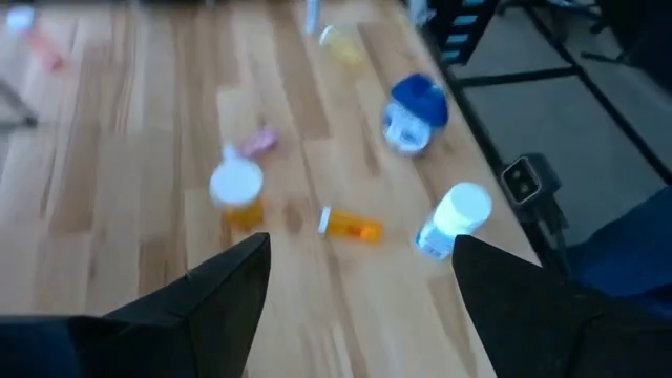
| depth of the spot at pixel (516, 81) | 181.7 centimeters |
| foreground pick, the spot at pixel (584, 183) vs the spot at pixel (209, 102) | The spot at pixel (209, 102) |
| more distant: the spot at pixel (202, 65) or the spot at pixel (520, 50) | The spot at pixel (520, 50) |
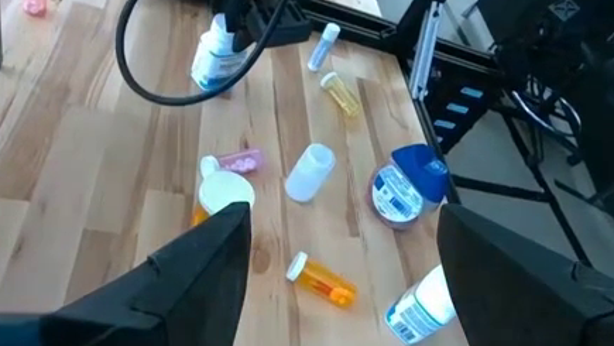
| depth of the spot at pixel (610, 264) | 210.8 centimeters |
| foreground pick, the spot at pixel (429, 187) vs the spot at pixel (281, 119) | The spot at pixel (429, 187) |
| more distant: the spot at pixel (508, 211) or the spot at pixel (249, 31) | The spot at pixel (508, 211) |
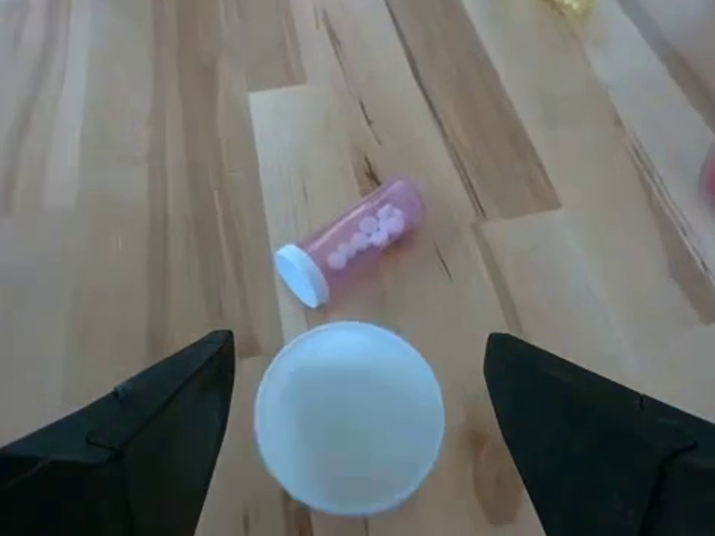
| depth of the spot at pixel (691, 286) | 20.9 centimeters |
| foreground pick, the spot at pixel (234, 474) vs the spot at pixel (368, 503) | The spot at pixel (368, 503) |
